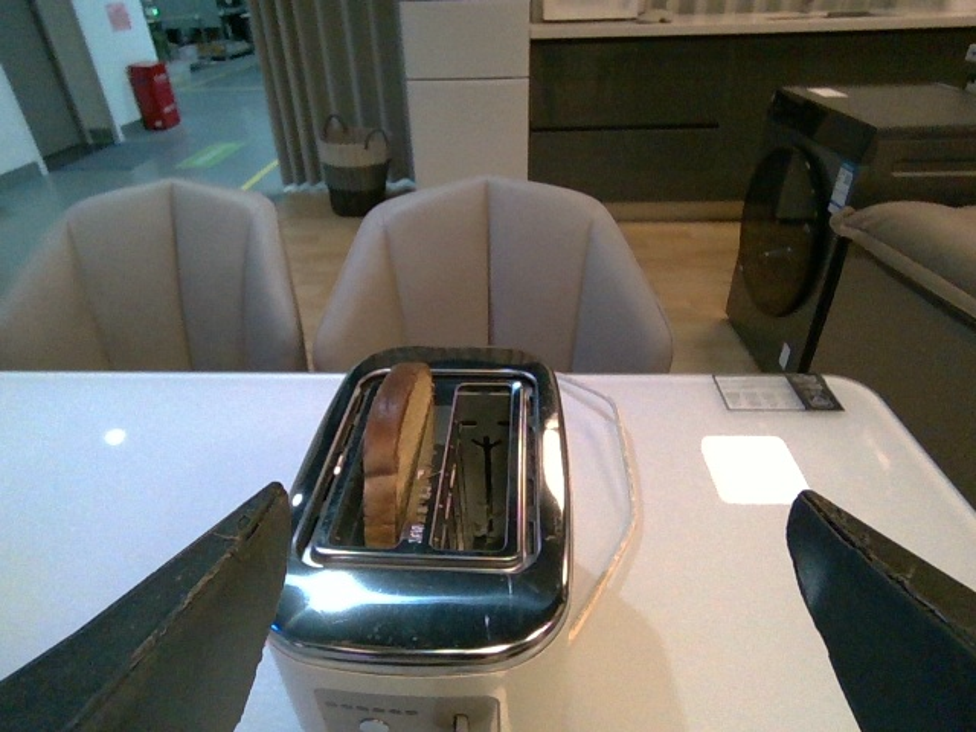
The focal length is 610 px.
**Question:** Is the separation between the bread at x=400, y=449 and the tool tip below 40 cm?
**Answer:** yes

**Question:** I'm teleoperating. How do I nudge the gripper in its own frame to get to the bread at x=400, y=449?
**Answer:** left by 5.4 cm, down by 12.1 cm, forward by 17.5 cm

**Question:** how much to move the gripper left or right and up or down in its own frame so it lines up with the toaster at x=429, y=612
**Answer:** left by 3.4 cm, down by 15.4 cm

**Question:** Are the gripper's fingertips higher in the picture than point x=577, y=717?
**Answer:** yes

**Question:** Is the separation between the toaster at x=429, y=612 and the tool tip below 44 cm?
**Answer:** yes

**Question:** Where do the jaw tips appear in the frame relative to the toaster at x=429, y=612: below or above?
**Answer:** above

